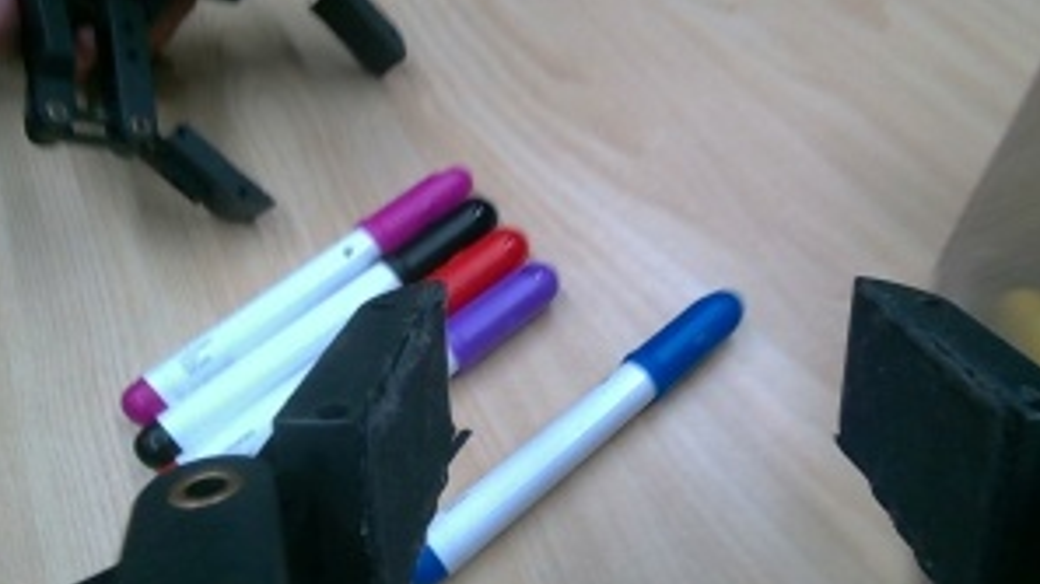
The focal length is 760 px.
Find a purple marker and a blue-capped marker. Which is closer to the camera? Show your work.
Purple marker: at (442, 190), depth ~ 27.2 cm
Blue-capped marker: at (527, 477), depth ~ 21.2 cm
Depths: 21.2 < 27.2
Closer: blue-capped marker
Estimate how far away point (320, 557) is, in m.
0.070
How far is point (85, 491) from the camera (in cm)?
21.5
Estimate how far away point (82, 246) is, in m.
0.266
